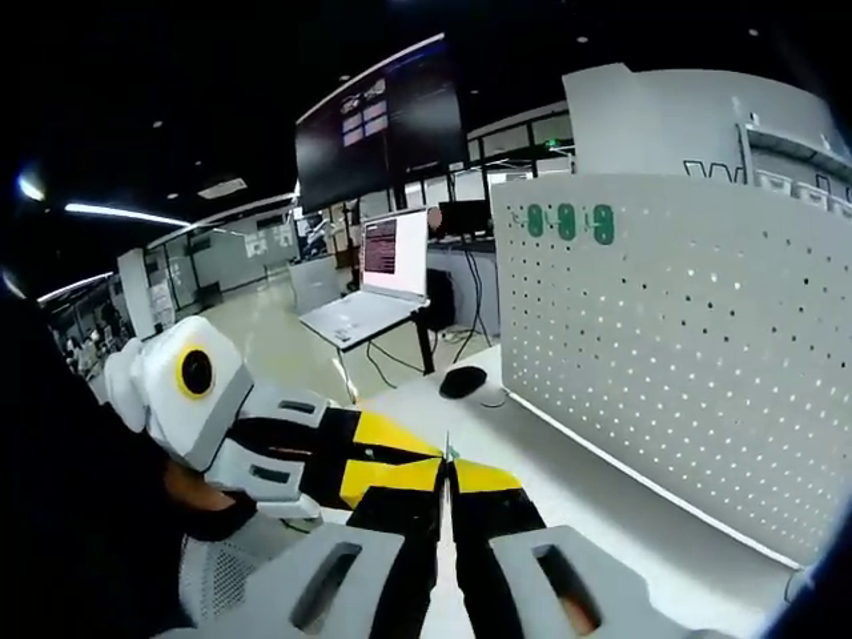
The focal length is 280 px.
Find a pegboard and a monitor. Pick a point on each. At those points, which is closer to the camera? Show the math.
Pegboard: pixel (675, 306), depth ≈ 20.7 cm
Monitor: pixel (394, 240), depth ≈ 76.0 cm
Depths: 20.7 < 76.0
Closer to the camera: pegboard
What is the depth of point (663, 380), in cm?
23.5
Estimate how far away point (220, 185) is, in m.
3.439
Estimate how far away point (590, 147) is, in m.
2.070
